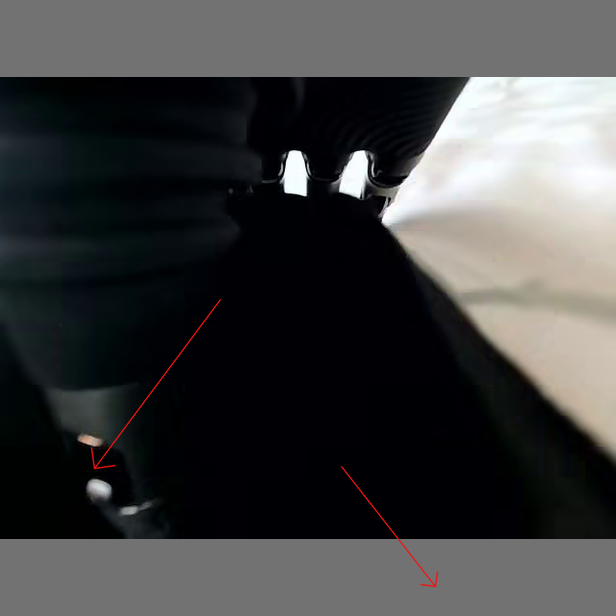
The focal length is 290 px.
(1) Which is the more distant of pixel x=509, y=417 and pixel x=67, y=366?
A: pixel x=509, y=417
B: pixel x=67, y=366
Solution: A
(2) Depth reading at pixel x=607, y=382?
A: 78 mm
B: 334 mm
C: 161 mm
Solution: C
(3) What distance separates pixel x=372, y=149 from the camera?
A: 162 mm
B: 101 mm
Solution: B
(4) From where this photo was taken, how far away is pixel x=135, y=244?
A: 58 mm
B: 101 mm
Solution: A
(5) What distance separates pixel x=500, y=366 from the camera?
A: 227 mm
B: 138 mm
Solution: B
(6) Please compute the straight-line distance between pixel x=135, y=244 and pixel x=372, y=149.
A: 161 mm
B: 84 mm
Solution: B
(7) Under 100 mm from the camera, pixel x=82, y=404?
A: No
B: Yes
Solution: B
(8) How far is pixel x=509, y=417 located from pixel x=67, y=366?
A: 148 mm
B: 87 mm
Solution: A
